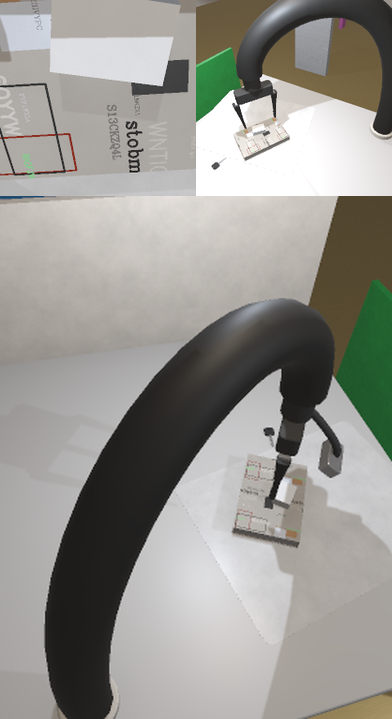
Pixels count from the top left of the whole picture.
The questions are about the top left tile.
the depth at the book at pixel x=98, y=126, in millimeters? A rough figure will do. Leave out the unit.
173
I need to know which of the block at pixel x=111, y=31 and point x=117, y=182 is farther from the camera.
point x=117, y=182
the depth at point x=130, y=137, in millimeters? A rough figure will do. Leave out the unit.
175
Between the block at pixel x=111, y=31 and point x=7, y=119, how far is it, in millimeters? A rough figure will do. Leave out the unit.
78
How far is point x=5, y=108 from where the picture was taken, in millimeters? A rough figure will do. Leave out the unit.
171
